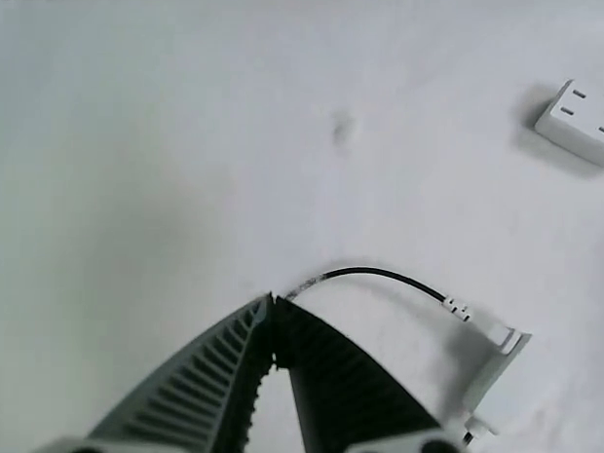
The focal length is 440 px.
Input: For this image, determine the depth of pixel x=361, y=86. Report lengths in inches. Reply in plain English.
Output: Approximately 10.3 in.
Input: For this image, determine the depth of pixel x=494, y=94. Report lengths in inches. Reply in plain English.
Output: Approximately 10.0 in.
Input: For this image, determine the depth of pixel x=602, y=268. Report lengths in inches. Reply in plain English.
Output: Approximately 9.0 in.
